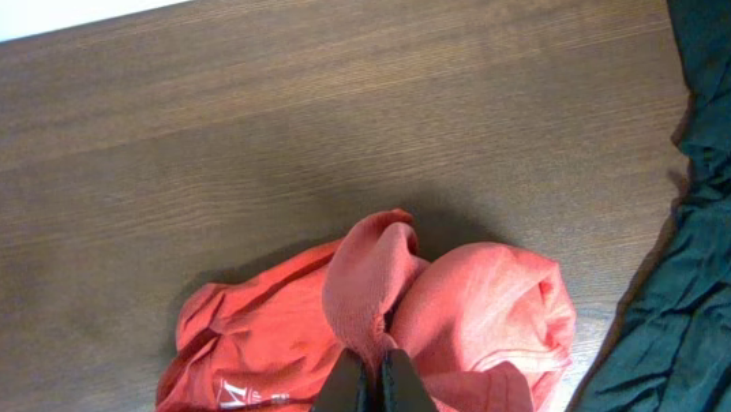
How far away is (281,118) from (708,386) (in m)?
0.488

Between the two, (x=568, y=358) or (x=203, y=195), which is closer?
(x=568, y=358)

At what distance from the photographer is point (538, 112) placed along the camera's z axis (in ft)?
1.485

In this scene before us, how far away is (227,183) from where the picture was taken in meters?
0.468

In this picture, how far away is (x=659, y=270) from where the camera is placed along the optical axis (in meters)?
0.411

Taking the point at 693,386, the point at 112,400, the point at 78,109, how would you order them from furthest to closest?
the point at 78,109 → the point at 112,400 → the point at 693,386

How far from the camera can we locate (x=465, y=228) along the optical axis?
44.2 centimetres

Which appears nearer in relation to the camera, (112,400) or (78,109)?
(112,400)

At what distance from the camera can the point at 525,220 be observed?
1.440ft

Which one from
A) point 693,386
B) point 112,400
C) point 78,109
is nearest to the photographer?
point 693,386

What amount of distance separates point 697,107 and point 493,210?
23.1 centimetres

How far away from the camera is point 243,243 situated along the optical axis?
0.458 metres

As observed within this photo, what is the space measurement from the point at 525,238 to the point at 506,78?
0.167m

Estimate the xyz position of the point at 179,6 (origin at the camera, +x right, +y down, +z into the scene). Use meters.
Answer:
(-0.210, -0.225, 0.500)

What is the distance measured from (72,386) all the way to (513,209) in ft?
1.583

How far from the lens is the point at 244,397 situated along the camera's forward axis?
1.297 feet

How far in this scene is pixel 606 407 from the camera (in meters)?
0.404

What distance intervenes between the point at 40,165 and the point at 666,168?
66.0 cm

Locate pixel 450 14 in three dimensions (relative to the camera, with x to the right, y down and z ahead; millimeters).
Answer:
(92, -206, 474)

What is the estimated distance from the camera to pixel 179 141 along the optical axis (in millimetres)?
478

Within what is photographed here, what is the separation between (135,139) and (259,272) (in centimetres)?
20.1

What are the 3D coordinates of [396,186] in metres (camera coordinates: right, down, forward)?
(0.032, -0.020, 0.454)
